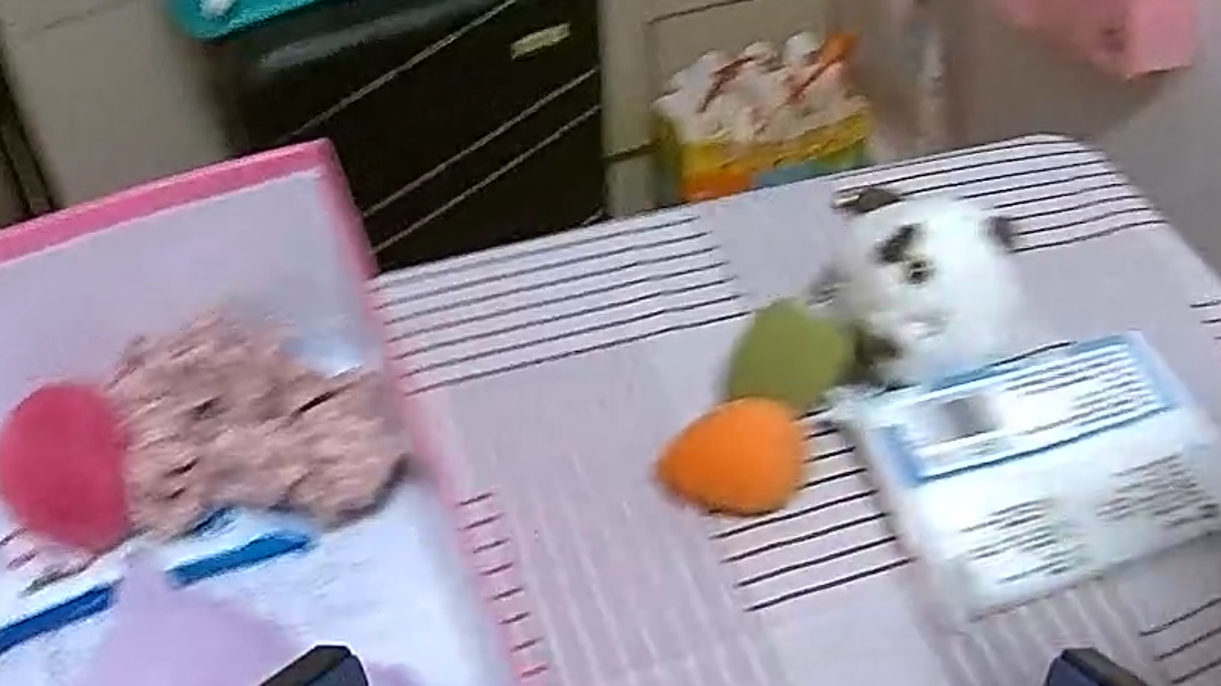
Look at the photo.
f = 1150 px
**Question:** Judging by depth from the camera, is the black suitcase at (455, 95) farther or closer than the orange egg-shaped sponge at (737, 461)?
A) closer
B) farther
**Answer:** B

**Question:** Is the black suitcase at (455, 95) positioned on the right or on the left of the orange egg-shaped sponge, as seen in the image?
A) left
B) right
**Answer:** A

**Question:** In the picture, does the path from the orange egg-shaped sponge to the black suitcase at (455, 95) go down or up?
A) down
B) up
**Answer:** B

